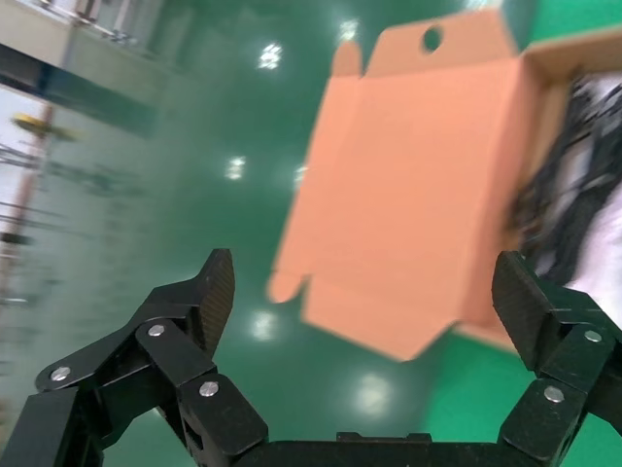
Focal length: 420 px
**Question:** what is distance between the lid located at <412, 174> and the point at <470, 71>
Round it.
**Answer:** 10 centimetres

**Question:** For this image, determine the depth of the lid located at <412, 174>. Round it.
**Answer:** 40 centimetres

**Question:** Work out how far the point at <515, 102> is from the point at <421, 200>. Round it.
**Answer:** 11 centimetres

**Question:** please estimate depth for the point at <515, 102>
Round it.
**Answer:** 33 centimetres

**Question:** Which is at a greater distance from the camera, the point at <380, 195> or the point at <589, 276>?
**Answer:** the point at <380, 195>

